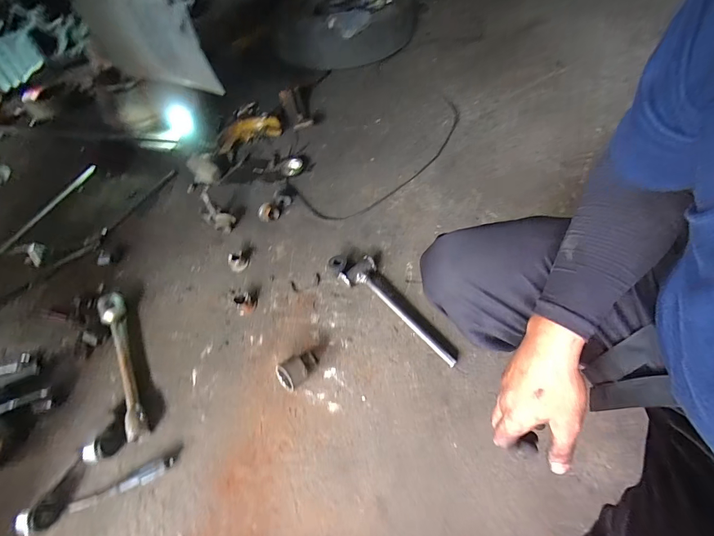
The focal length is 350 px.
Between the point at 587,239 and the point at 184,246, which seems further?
the point at 184,246

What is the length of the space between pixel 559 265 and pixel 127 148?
1694mm

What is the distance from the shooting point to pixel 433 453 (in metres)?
0.667

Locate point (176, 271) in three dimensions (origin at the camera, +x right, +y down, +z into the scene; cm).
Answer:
(-52.3, 1.1, 100.3)

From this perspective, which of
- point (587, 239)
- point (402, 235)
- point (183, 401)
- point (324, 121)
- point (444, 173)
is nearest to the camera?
point (587, 239)

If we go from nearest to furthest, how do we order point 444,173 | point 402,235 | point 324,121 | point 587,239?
point 587,239
point 402,235
point 444,173
point 324,121

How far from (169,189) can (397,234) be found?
31.33 inches

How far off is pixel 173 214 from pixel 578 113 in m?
1.577

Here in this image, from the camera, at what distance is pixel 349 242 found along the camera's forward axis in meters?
1.029

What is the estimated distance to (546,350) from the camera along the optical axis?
0.378 metres

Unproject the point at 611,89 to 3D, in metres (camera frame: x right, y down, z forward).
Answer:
(1.010, -0.708, 1.371)

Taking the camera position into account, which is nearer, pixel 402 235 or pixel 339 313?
pixel 339 313

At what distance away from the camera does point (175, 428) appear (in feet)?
2.423

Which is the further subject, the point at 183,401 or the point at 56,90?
the point at 56,90

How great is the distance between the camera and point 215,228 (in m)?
1.076

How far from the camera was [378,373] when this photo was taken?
2.545ft

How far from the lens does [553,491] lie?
613 millimetres

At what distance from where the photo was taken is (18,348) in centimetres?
89.2

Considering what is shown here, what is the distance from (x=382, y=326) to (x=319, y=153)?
80.4 cm

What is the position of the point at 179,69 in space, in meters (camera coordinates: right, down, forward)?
(-0.532, -0.594, 1.035)

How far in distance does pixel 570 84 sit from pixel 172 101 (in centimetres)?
168.0

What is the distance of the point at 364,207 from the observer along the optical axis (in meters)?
1.120

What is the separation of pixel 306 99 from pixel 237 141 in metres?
0.350
